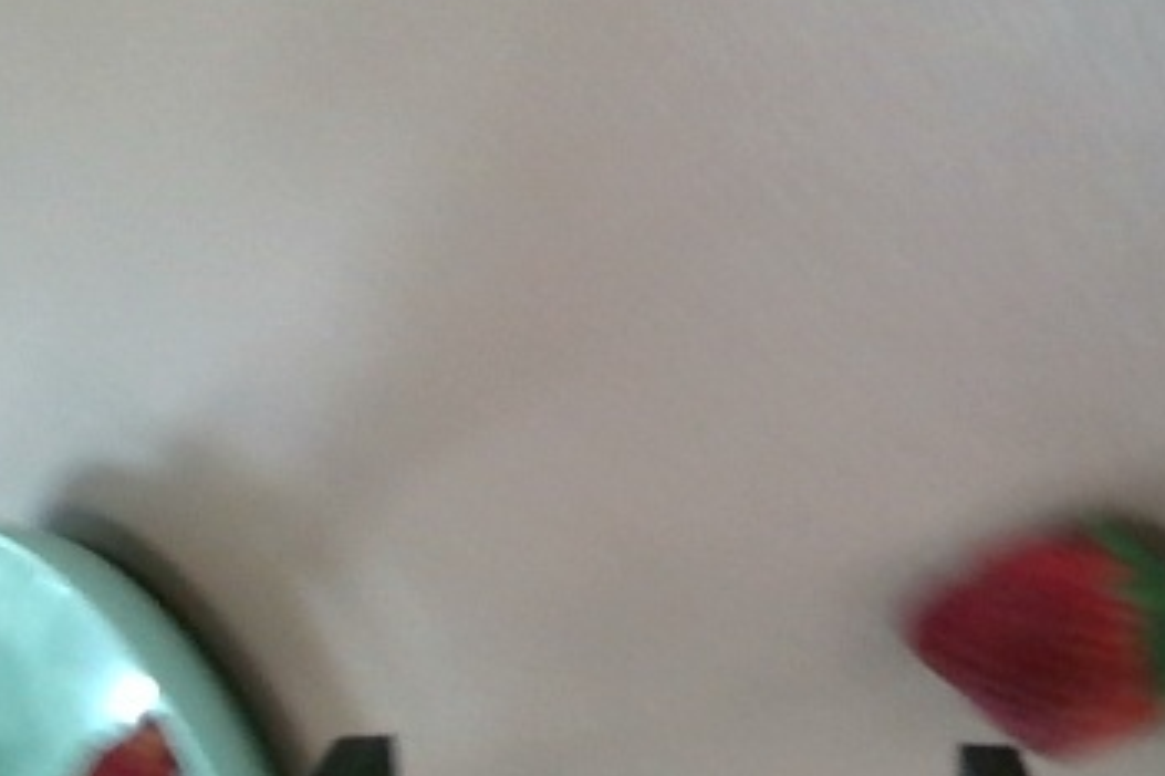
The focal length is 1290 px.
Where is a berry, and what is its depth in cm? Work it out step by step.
Location: (1057, 635)
Endpoints: (986, 718), (1153, 524)
Apparent span = √((1153 - 986)² + (718 - 524)²) = 256 px
Physical span ≈ 4.0 cm
Distance = focal length · physical span / apparent span = 1290 · 4.0 / 256 = 20.2 cm
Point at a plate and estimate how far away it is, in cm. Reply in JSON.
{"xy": [14, 678], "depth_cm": 45.5}
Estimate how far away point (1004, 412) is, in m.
0.199
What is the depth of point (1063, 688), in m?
0.187
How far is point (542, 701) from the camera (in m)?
0.291
